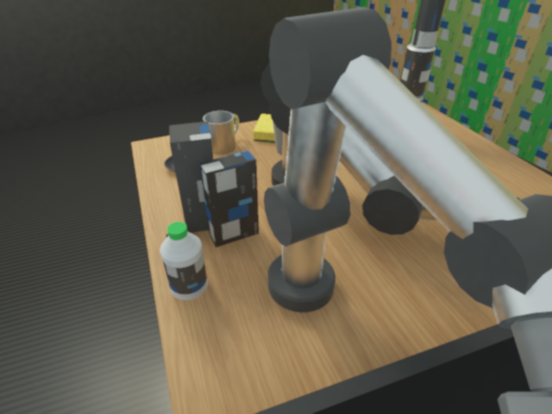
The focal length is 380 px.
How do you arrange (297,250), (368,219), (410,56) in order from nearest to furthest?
1. (297,250)
2. (368,219)
3. (410,56)

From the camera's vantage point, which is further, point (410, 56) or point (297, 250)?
point (410, 56)

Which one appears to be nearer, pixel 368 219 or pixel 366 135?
pixel 366 135

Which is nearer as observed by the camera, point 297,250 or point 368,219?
point 297,250

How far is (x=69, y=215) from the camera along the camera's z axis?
223.1 centimetres

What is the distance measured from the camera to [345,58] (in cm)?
36.3

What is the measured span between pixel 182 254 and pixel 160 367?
3.661 ft

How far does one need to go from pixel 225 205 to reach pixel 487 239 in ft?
1.44

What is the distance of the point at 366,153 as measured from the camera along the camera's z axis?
2.252 feet

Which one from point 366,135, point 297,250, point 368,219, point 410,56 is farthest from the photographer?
point 410,56

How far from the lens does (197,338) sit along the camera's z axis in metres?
0.58

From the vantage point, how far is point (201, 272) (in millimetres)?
621

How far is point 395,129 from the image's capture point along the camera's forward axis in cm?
36.4

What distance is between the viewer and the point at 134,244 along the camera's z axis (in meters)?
2.04

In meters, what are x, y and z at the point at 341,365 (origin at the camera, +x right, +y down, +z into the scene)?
(0.093, 0.228, 0.549)

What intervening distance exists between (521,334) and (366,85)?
261mm

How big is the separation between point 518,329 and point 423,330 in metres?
0.27

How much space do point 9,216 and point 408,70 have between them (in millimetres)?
2346

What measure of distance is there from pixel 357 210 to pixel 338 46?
0.51 metres

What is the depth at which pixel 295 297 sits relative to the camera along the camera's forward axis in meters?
0.60

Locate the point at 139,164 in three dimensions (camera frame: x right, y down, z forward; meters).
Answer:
(-0.360, -0.112, 0.978)

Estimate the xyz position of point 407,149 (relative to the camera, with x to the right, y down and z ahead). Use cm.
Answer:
(12.5, -5.4, 36.5)

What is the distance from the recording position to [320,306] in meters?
0.62
